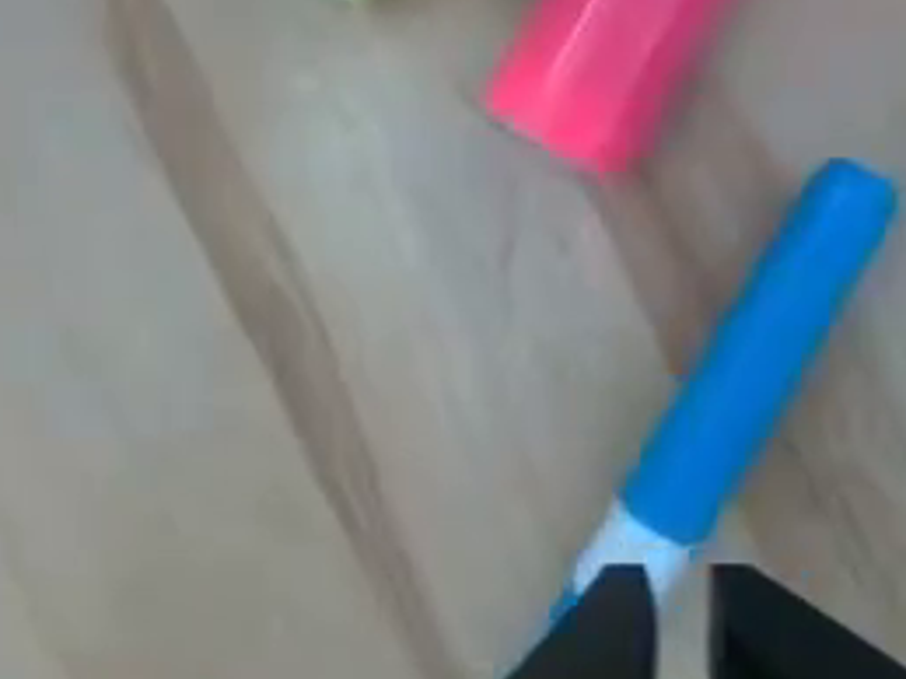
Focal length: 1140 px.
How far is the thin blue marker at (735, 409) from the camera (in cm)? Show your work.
Actual size ≈ 1.1 cm
Edges: (691, 383), (772, 432)
Size in the image = √((772 - 691)² + (432 - 383)²) = 95 px
Distance = focal length × actual size / size in the image = 1140 × 1.1 / 95 = 13.2 cm
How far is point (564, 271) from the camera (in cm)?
14.1
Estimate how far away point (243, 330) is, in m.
0.148
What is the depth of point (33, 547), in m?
0.155
